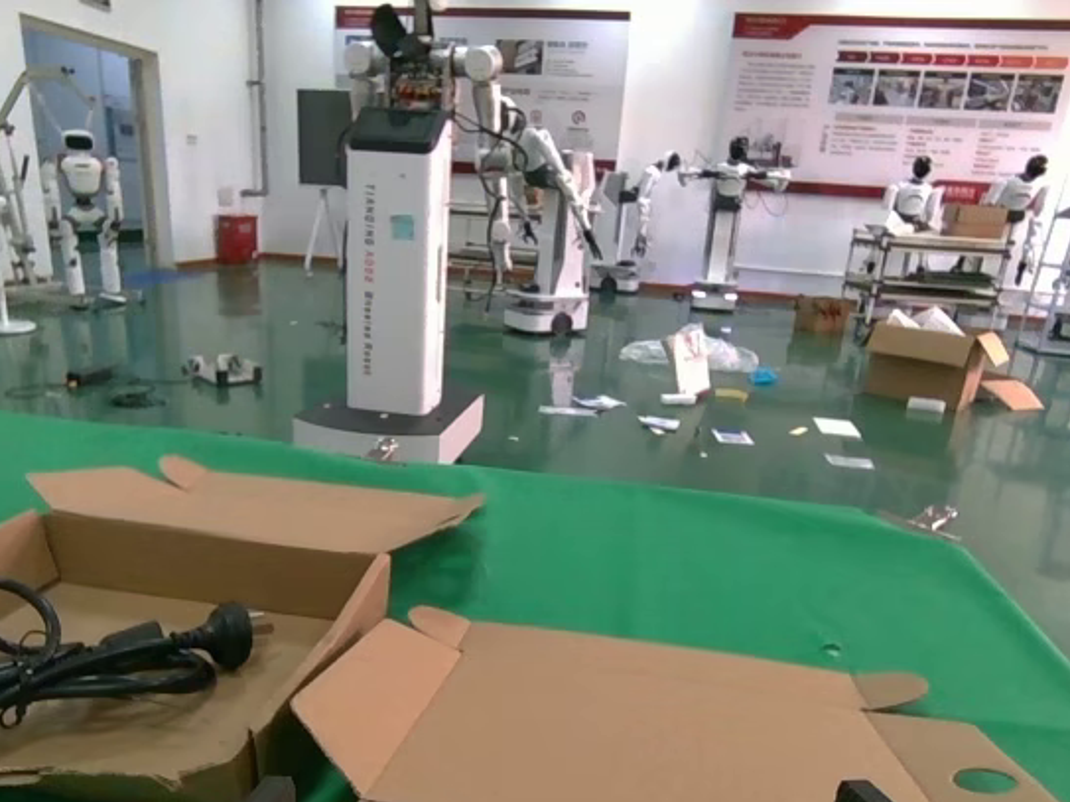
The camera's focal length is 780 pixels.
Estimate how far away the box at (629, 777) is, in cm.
33.1
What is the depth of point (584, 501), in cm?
72.1
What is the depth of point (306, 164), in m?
6.932
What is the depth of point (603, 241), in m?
6.329
